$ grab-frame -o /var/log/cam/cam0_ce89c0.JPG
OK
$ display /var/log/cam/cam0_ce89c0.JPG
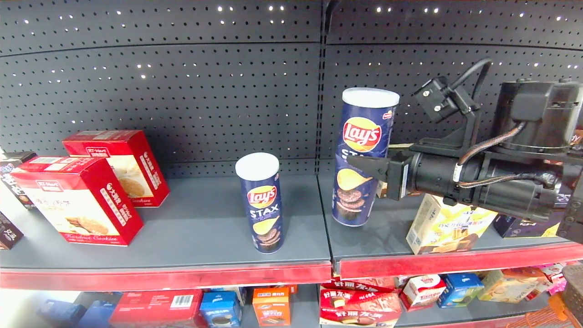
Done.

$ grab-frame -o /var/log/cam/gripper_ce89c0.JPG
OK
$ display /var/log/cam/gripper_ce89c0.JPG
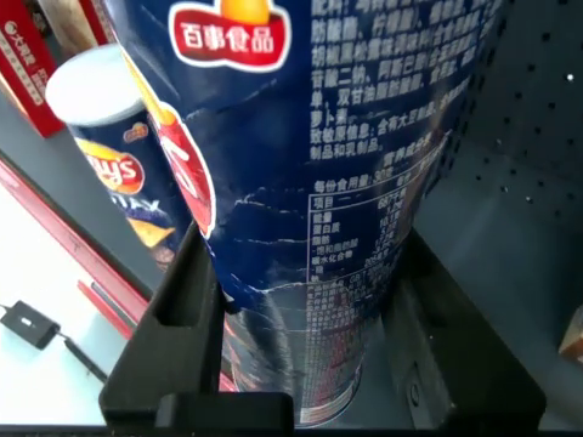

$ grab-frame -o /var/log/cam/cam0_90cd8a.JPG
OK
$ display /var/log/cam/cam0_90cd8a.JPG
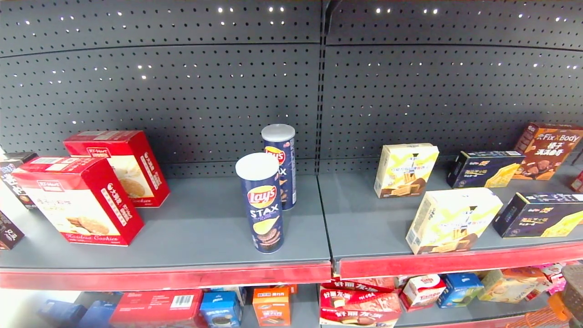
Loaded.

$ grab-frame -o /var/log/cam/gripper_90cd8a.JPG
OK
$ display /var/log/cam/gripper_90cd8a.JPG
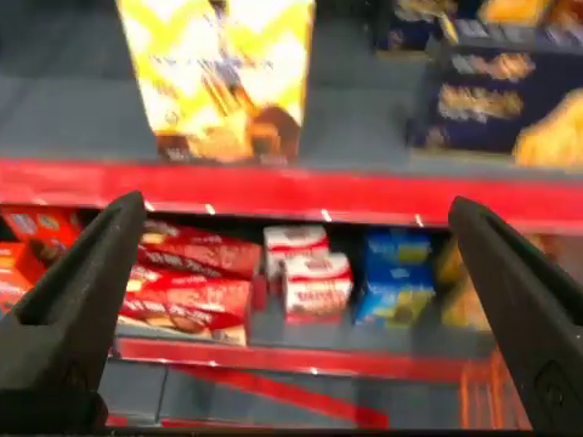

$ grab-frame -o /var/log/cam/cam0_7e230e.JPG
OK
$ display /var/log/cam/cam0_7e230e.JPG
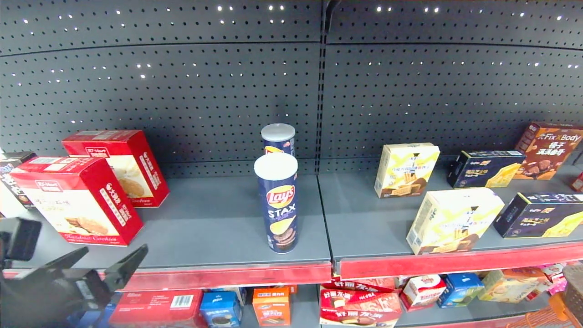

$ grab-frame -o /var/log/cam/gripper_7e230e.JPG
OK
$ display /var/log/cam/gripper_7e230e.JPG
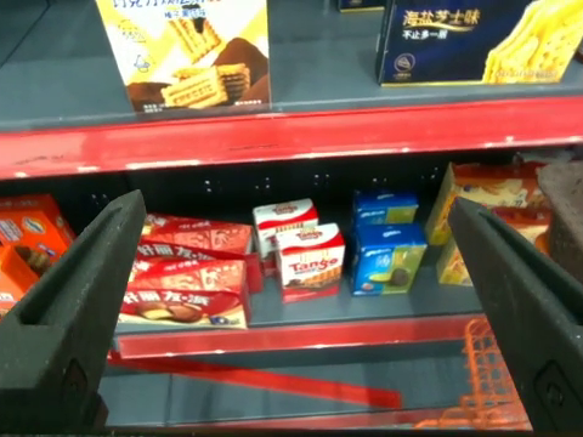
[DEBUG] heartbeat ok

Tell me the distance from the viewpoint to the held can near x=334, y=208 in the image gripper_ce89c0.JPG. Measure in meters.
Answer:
0.065 m.
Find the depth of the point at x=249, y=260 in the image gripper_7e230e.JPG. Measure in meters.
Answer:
0.601 m.
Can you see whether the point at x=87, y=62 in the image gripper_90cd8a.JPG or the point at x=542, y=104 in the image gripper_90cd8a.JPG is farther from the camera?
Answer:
The point at x=87, y=62 in the image gripper_90cd8a.JPG.
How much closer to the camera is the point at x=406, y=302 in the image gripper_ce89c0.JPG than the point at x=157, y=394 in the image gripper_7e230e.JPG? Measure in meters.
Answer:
0.836 m.
